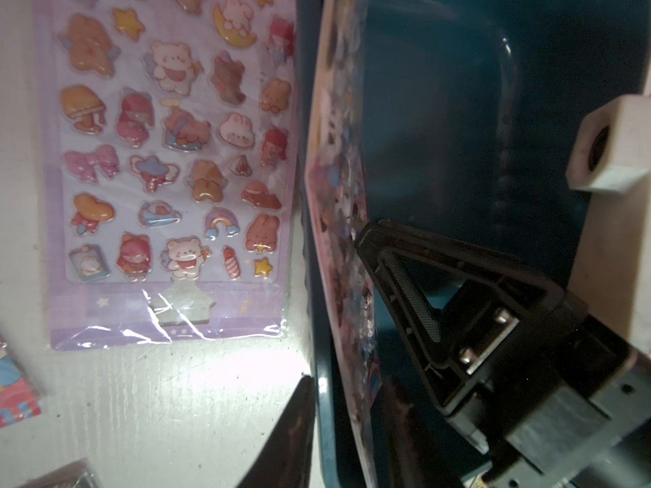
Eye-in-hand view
Relative to the gripper, the pink sticker sheet at (169, 94) is on the left.
The pink sticker sheet at (169, 94) lies at roughly 11 centimetres from the camera.
In image space, the end effector points at the pink sticker sheet at (169, 94) after moving up.
